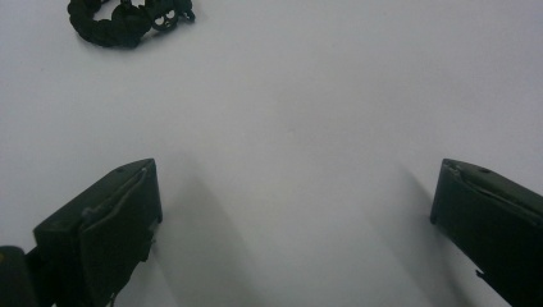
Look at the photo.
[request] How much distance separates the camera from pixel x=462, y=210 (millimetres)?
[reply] Somewhere near 73 millimetres.
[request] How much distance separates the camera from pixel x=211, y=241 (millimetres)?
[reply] Somewhere near 95 millimetres.
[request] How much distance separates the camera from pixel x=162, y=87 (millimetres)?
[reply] Somewhere near 123 millimetres.
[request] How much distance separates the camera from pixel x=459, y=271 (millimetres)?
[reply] Somewhere near 90 millimetres.
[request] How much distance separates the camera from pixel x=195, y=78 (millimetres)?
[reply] Somewhere near 125 millimetres.
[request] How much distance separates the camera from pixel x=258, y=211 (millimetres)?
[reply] Somewhere near 99 millimetres.
